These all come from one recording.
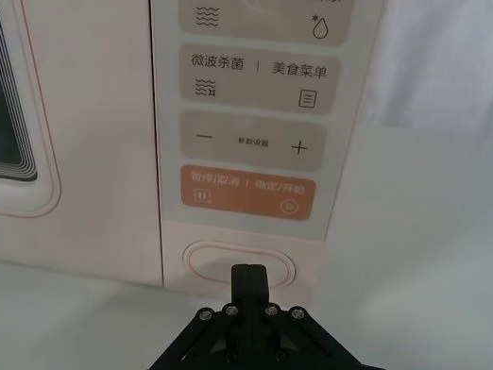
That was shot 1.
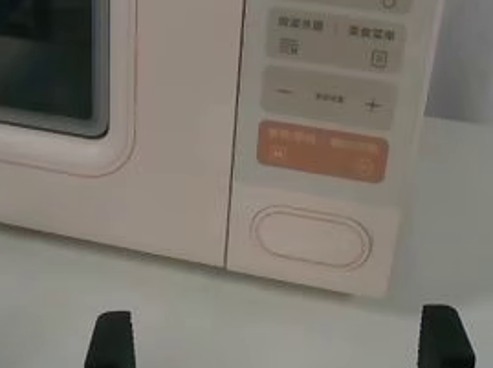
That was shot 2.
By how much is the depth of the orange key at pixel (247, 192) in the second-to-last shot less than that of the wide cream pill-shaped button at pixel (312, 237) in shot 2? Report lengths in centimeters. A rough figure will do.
18

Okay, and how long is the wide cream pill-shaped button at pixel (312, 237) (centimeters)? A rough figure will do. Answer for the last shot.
6

